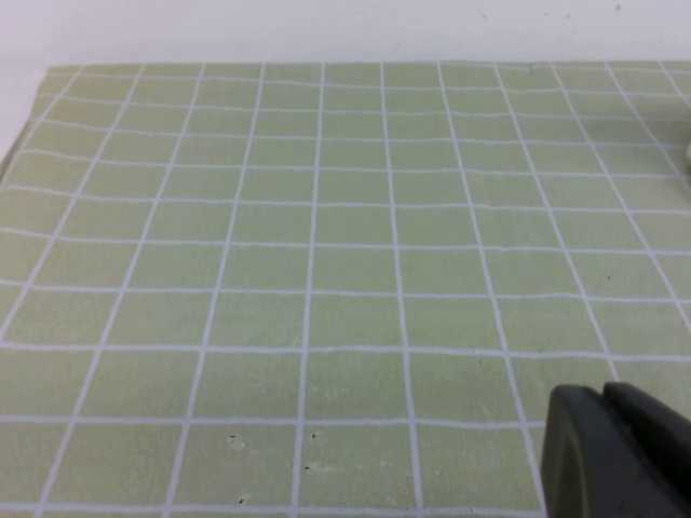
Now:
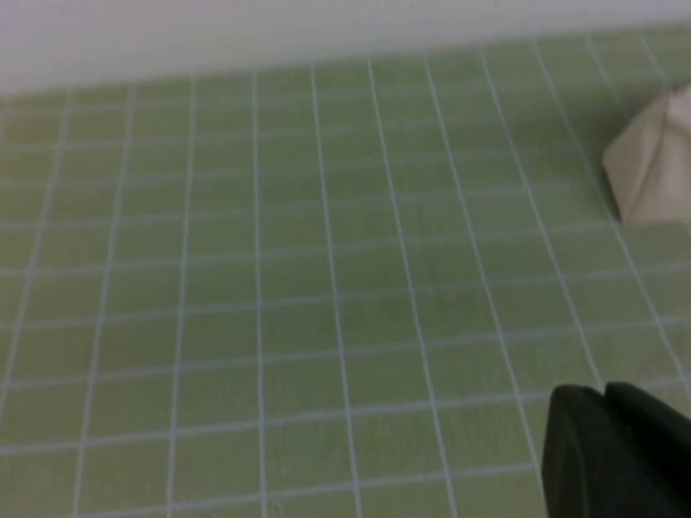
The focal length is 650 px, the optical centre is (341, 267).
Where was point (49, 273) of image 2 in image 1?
[93, 200]
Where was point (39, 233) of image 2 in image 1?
[89, 168]
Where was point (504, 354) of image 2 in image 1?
[588, 313]
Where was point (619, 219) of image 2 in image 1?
out of view
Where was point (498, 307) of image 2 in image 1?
[579, 270]
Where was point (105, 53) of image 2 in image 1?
[180, 34]
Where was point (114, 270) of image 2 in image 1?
[162, 204]
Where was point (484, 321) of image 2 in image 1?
[563, 281]
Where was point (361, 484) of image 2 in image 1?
[419, 421]
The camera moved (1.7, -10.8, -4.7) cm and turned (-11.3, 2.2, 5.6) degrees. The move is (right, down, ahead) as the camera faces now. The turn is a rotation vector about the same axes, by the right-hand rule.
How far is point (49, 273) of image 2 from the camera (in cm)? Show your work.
In image 1: (93, 200)
Lens distortion: small
Corrected for the turn = (93, 200) rotated by (11.3, -2.2, -5.6) degrees = (42, 92)
Disparity in y = 92 - 273 = -181 px
Pixels from centre = 92 - 267 = -175 px
Depth = (focal length * move down - pixels from centre * move ahead) / disparity = (650 * (-10.8) - (-175) * (-4.7)) / (-181) = (-7020 - 822.5) / (-181) = -7842.5 / (-181) = 43.3 cm
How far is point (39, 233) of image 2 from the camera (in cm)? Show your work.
In image 1: (89, 168)
Lens distortion: small
Corrected for the turn = (89, 168) rotated by (11.3, -2.2, -5.6) degrees = (31, 57)
Disparity in y = 57 - 233 = -176 px
Pixels from centre = 57 - 267 = -210 px
Depth = (focal length * move down - pixels from centre * move ahead) / disparity = (650 * (-10.8) - (-210) * (-4.7)) / (-176) = (-7020 - 987) / (-176) = -8007 / (-176) = 45.5 cm
